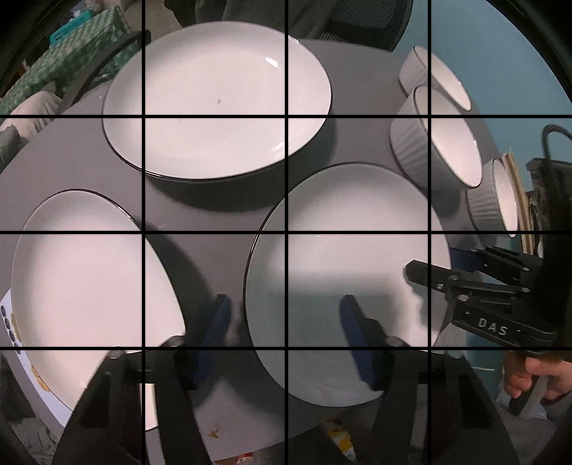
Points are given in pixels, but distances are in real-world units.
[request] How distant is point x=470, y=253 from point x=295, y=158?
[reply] around 0.187m
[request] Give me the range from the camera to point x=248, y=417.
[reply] around 0.132m
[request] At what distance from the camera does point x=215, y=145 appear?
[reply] around 0.137m
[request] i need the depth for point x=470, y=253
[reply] around 0.155m
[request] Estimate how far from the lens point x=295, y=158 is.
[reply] around 0.161m
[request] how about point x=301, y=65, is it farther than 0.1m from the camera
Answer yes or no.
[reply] yes
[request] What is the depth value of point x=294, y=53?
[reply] around 0.139m
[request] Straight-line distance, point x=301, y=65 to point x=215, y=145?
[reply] around 0.104m
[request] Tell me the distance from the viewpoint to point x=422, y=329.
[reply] around 0.156m
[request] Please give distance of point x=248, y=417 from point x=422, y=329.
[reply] around 0.166m
